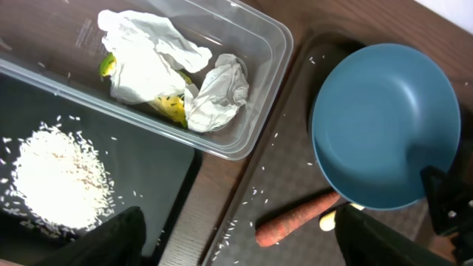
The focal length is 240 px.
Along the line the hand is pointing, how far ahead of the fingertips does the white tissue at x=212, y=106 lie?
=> 175 mm.
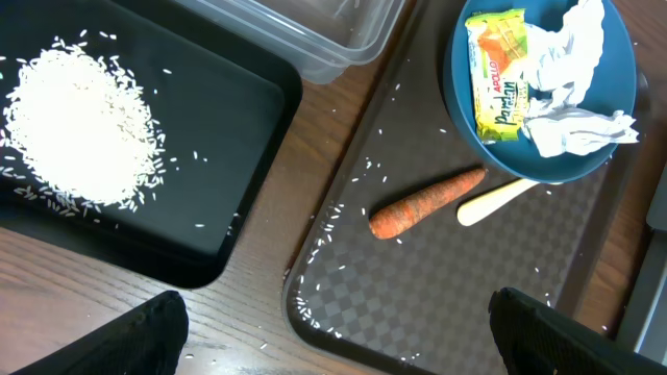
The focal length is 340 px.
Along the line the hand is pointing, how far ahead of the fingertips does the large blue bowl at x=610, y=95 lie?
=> 271 mm.
